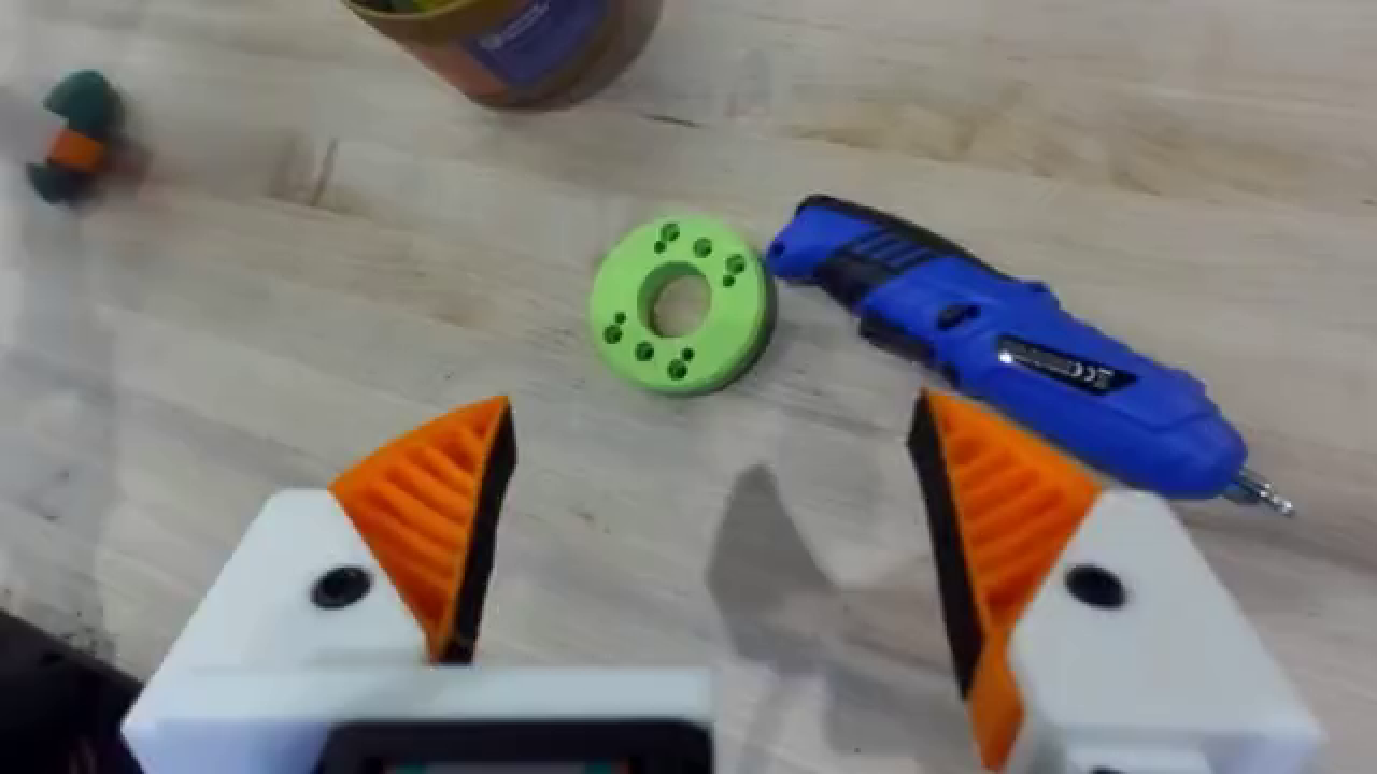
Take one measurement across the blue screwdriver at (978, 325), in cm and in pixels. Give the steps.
Physical size ~ 22.3 cm
Edges: (794, 222), (1275, 491)
Size in the image = sqrt((1275 - 794)**2 + (491 - 222)**2) = 551 px
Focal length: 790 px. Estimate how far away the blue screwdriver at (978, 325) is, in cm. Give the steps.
Distance from the camera = focal length * physical size / size in the image = 790 * 22.3 / 551 = 32.0 cm
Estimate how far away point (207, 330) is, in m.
0.481
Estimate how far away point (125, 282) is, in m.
0.508
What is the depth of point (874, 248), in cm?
34.0
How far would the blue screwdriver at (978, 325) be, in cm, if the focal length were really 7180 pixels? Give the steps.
Distance from the camera = focal length * physical size / size in the image = 7180 * 22.3 / 551 = 290.6 cm
